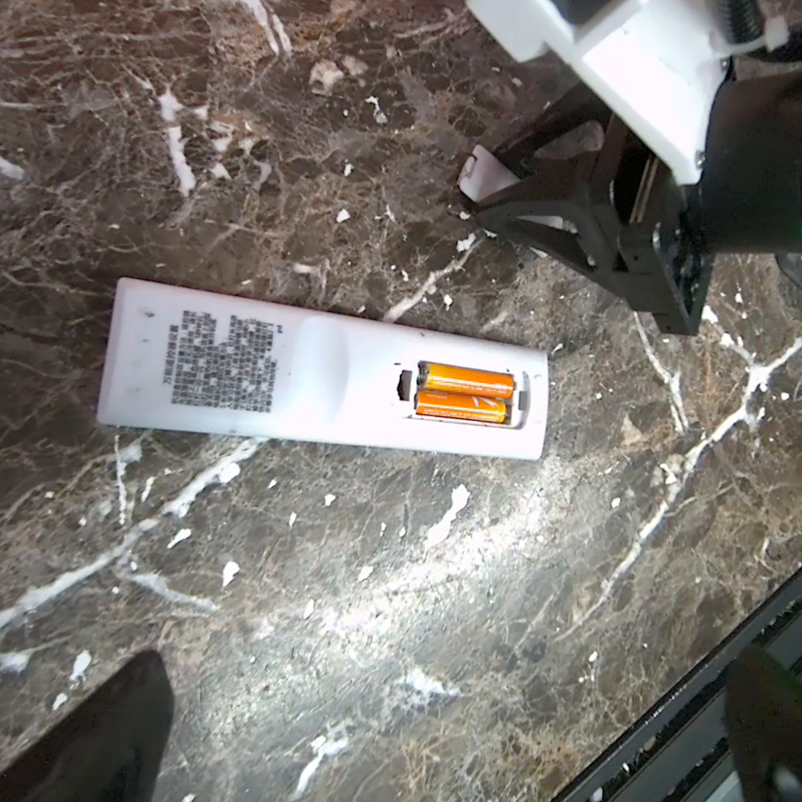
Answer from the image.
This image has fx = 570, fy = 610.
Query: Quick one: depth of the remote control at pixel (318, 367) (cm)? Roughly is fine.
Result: 22 centimetres from the camera.
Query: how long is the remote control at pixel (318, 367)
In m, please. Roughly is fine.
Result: That's around 0.18 metres.
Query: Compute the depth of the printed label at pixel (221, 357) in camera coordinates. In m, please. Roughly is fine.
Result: It's 0.21 metres away.
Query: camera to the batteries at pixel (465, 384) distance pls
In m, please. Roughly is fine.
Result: Somewhere near 0.25 metres.
